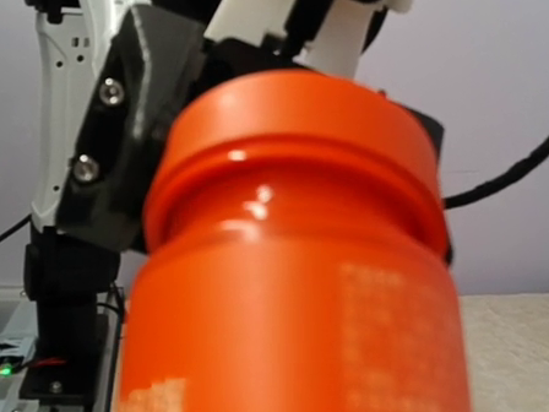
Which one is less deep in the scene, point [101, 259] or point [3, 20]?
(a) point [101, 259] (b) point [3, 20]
a
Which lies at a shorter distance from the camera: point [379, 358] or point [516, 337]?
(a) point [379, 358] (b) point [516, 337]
a
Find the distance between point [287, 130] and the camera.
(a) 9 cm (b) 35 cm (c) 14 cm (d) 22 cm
a
